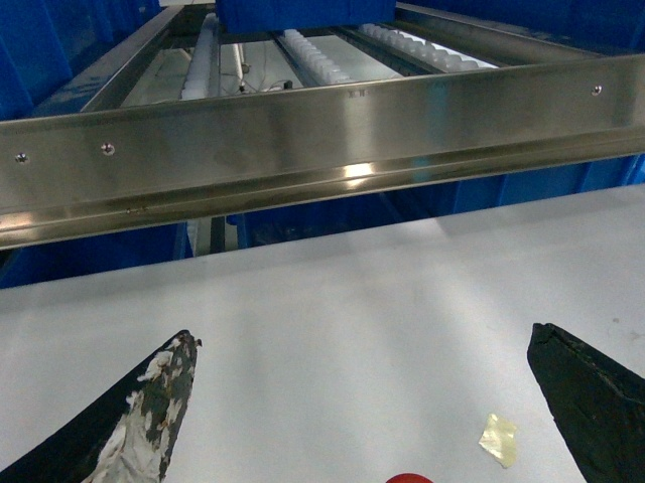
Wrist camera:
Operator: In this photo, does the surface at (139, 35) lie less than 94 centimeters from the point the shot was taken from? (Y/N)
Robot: Y
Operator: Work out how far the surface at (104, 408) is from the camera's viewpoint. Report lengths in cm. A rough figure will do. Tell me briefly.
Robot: In camera coordinates, the surface at (104, 408) has a depth of 7 centimeters.
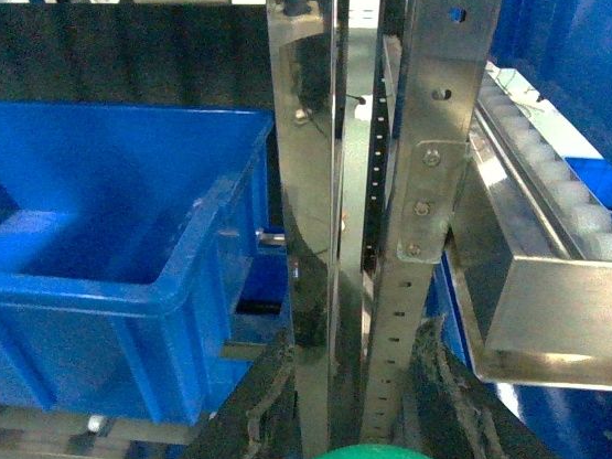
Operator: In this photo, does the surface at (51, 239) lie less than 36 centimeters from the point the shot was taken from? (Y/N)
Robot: N
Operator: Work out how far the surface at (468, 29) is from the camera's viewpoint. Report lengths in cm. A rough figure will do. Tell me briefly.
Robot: In camera coordinates, the surface at (468, 29) has a depth of 27 centimeters.
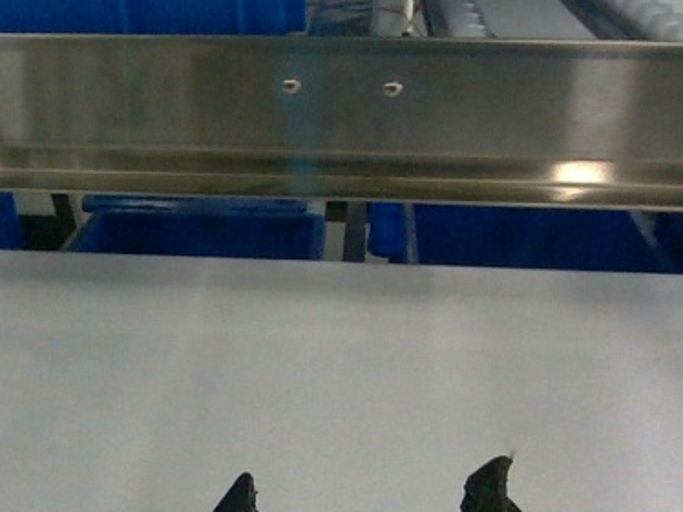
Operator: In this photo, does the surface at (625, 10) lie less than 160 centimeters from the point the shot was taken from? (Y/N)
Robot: Y
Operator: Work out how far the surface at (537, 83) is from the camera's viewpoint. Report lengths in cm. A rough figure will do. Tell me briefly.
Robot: In camera coordinates, the surface at (537, 83) has a depth of 40 centimeters.
